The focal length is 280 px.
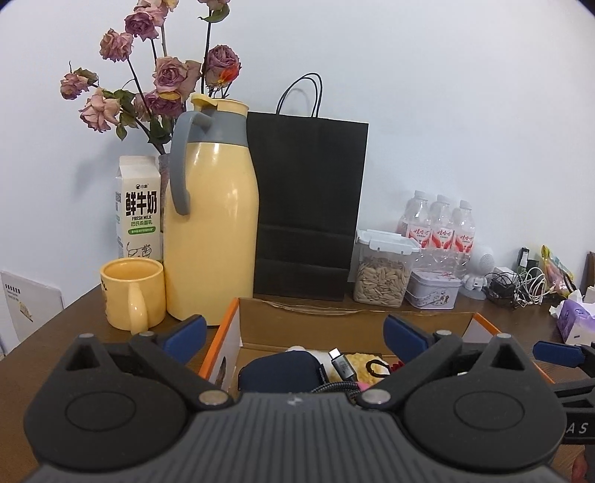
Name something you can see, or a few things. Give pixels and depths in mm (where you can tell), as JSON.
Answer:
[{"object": "yellow jug", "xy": [212, 230], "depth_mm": 340}, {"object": "black bag", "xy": [309, 208], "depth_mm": 480}, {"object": "milk carton", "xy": [140, 208], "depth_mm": 410}, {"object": "braided cable", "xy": [340, 366]}, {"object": "yellow mug", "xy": [132, 297], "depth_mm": 283}, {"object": "dark blue pouch", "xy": [279, 372], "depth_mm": 208}]

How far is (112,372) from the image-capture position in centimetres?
6.0

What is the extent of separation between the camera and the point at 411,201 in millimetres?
580

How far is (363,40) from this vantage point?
49.0cm

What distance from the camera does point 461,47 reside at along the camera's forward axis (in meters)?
0.48

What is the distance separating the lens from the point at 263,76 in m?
0.52

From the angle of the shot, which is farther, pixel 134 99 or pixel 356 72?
pixel 356 72

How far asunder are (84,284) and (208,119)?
64.7 centimetres

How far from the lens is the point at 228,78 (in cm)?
31.6

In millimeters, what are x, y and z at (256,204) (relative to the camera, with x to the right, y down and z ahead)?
(-56, -62, 390)

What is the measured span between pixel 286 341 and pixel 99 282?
0.61 m

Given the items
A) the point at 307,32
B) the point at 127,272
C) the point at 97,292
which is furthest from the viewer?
the point at 307,32

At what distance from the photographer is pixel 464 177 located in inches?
22.49

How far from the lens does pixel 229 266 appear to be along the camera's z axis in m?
0.36

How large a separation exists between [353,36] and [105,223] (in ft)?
2.47

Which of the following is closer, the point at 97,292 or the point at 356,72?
the point at 97,292

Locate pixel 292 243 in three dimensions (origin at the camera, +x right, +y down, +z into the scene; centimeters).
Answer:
(-0.6, -0.9, 49.2)

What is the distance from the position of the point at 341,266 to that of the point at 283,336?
20.9 cm
